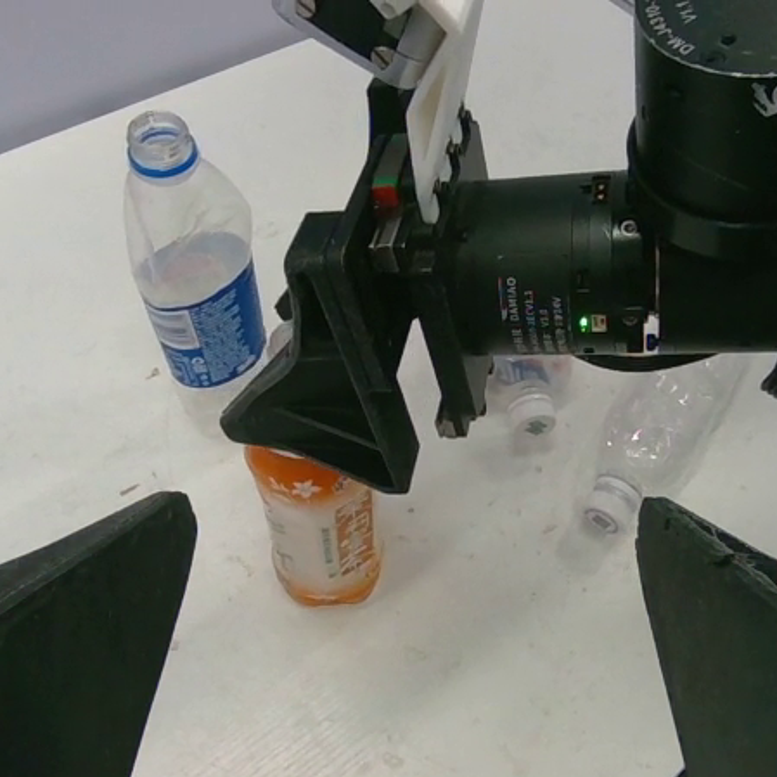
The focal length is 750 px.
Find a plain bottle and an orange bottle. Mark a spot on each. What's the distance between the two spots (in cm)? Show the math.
Plain bottle: at (191, 224), depth ≈ 36.2 cm
Orange bottle: at (317, 502), depth ≈ 32.7 cm
Offset in the image plane ≈ 14.7 cm
Depth offset = 36.2 - 32.7 = 3.5 cm
Distance = √(offset in the image plane² + depth offset²) = √(14.7² + 3.5²) = 15.1 cm
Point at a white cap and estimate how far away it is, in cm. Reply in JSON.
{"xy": [613, 502], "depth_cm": 46.6}
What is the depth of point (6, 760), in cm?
8.6
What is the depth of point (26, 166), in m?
0.631
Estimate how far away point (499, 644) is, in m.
0.456
